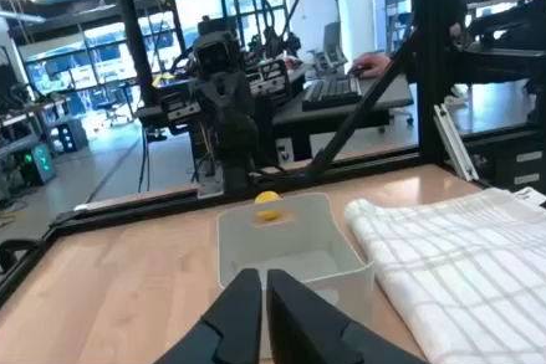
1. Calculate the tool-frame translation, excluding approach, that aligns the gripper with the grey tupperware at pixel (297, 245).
8 centimetres to the right, then 15 centimetres down
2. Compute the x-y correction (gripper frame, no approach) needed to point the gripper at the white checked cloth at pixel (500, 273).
25 centimetres to the right, then 12 centimetres down
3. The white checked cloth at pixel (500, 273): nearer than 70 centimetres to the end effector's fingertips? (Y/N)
Y
